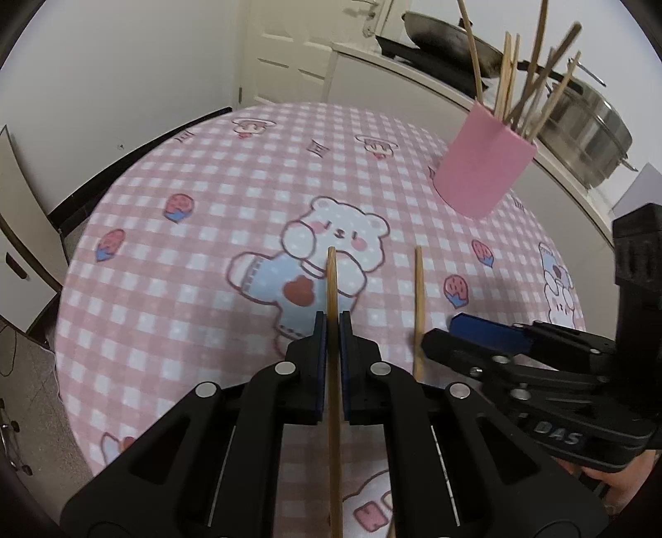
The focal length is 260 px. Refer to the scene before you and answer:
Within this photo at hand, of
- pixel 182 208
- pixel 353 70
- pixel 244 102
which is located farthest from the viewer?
pixel 244 102

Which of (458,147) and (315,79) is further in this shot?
(315,79)

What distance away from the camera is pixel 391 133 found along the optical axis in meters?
0.319

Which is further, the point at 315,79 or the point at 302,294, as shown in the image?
the point at 315,79

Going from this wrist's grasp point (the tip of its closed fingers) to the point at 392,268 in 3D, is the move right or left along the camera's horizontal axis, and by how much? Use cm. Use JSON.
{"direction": "right", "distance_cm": 4.4}

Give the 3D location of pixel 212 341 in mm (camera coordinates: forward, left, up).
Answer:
(128, 68, -49)

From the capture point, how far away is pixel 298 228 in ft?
0.619

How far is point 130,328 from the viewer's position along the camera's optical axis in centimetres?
11.6

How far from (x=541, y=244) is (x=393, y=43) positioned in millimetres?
500

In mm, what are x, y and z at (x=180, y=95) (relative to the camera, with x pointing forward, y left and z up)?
(1071, 883, 925)

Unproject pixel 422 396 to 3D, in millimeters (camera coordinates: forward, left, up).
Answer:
(64, -26, -42)

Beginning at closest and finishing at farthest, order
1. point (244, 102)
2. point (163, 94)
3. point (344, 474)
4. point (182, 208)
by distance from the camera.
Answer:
point (344, 474) < point (182, 208) < point (163, 94) < point (244, 102)

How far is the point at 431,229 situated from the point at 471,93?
0.423 m

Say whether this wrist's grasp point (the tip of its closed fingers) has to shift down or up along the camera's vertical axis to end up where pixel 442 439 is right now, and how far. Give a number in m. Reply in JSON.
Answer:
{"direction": "down", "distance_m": 0.022}

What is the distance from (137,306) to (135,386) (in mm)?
51

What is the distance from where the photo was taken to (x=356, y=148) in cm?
27.4

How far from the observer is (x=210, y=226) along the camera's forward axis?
17.1 centimetres

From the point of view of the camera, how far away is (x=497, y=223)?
0.855 feet

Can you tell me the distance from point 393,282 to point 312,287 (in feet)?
0.193

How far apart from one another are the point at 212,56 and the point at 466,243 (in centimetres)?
163.5

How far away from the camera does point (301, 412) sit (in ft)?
0.220

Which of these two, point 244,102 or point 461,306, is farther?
point 244,102

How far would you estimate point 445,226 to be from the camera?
229 mm

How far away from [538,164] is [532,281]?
1.023 feet

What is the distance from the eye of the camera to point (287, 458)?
10.1cm

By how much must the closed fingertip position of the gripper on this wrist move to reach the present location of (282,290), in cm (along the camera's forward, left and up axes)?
(2.6, 3.1, 1.3)

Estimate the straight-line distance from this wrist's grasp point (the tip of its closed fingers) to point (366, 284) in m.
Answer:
0.051
